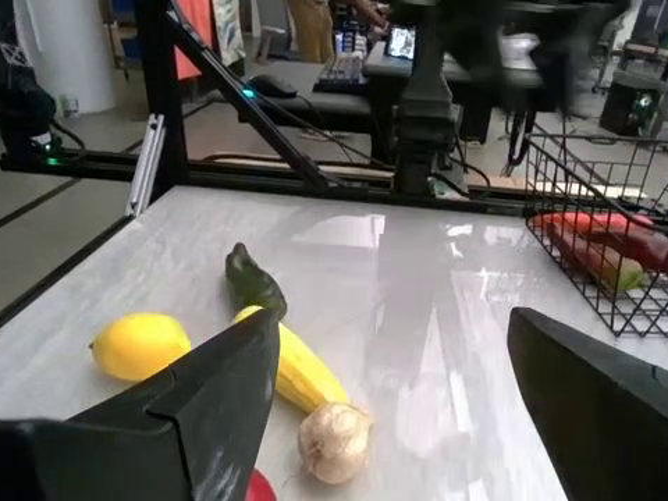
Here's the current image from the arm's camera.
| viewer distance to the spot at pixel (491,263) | 0.525 m |
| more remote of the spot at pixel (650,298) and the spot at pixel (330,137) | The spot at pixel (330,137) |
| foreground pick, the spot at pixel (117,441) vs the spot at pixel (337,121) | The spot at pixel (117,441) |
